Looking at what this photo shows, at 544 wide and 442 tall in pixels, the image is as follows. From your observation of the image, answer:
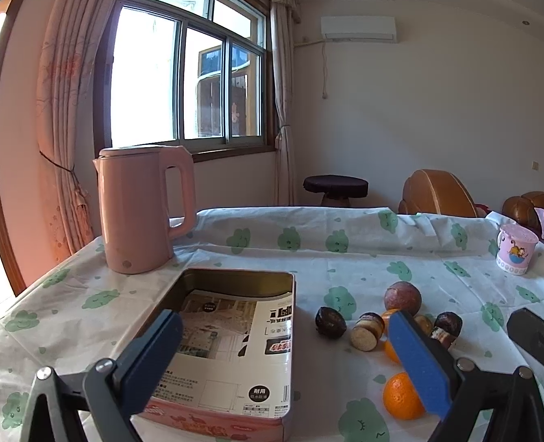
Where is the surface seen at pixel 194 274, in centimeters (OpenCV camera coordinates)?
(-10.9, 7.3, 33.0)

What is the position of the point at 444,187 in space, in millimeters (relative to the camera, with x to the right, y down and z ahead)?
(1029, -225, 1221)

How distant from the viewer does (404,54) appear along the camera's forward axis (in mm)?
1878

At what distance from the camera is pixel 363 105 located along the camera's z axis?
2254 mm

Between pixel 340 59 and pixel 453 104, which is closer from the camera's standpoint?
pixel 453 104

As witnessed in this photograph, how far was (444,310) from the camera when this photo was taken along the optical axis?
0.269 metres

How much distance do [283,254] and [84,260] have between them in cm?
39.2

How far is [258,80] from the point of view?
7.074ft

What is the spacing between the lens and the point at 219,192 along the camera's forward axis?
1.773 metres

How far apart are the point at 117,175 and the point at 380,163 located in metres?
2.502

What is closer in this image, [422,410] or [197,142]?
[422,410]

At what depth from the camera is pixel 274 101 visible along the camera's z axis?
2.293 meters

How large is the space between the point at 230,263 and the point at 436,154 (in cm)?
253.0

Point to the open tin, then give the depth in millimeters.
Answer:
[227,280], 325 millimeters

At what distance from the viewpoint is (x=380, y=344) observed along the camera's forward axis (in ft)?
0.763

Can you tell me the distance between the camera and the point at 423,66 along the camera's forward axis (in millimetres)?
1835

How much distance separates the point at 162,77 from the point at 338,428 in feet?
5.498

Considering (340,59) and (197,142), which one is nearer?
(197,142)
